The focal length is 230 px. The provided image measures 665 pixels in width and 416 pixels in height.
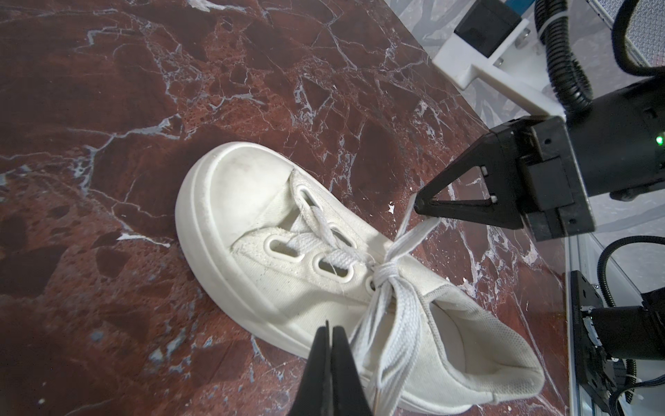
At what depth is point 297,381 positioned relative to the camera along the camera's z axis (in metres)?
0.157

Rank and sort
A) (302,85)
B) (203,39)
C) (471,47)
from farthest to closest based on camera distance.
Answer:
(302,85)
(203,39)
(471,47)

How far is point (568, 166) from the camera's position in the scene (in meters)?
0.127

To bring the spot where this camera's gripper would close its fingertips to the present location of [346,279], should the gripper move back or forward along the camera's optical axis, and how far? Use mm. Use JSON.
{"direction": "forward", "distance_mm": 40}

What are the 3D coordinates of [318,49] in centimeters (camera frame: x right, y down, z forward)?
(-1.7, -20.3, 32.2)

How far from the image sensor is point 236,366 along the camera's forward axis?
0.145 metres

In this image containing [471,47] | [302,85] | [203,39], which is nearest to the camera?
[471,47]

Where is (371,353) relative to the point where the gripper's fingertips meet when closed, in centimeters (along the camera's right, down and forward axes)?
(2.0, 1.4, 1.7)

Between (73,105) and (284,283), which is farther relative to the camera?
(73,105)

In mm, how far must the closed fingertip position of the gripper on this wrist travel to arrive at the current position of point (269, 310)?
49

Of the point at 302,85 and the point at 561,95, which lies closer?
the point at 561,95

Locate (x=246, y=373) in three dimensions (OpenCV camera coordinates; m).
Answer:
(-0.053, 0.097, 0.146)

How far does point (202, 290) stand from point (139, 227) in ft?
0.180

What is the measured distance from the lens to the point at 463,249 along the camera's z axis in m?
0.301

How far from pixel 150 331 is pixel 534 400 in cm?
37.4

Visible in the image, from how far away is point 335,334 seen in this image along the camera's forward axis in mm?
86

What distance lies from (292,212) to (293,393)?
0.365 ft

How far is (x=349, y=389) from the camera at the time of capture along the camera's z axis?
63mm

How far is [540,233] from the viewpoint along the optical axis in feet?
0.474

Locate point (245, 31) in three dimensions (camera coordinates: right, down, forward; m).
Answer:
(-0.097, -0.186, 0.265)

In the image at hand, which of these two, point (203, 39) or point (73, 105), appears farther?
point (203, 39)

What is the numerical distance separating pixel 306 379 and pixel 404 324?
0.064m

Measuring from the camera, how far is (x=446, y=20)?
53.3cm

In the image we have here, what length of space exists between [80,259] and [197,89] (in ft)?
0.487

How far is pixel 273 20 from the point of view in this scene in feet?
0.978

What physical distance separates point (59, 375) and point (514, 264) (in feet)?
1.537

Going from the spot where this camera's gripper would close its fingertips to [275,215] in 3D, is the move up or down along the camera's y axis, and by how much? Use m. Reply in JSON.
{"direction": "up", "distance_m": 0.046}
